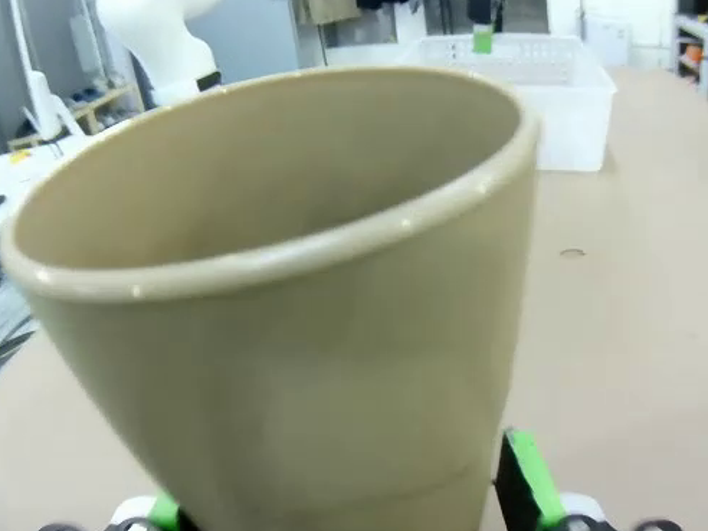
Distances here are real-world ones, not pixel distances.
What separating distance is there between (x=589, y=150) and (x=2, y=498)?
0.469 meters

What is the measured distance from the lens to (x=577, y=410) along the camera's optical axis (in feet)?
0.695

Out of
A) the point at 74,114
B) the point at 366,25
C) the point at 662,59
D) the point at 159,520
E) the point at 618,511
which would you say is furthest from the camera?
the point at 366,25

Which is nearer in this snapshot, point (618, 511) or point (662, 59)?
point (618, 511)

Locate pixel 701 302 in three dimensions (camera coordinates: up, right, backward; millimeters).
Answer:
(-19, 199, -254)

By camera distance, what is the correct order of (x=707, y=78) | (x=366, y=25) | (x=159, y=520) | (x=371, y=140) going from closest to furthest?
(x=159, y=520) < (x=371, y=140) < (x=707, y=78) < (x=366, y=25)

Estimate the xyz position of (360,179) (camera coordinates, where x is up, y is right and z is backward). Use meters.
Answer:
(0.020, 0.001, -0.117)

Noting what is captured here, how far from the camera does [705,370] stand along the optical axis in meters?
0.214

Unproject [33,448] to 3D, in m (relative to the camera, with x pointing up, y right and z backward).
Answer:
(-0.096, -0.173, -0.234)

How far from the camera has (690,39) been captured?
241.4 cm

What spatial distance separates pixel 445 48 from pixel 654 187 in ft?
1.165

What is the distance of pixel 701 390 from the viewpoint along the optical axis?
8.06 inches

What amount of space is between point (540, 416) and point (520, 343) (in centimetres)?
4.9

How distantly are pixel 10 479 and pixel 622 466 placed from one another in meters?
0.293

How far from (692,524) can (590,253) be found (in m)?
0.191

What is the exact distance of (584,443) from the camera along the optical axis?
196 mm

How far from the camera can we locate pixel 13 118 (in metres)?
2.466

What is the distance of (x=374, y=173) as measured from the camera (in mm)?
116

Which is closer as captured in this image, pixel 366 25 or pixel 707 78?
pixel 707 78

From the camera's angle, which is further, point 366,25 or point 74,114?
point 366,25

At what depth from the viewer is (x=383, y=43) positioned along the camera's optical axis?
12.280ft

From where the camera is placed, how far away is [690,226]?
0.320 meters

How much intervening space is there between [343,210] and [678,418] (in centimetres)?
18.3
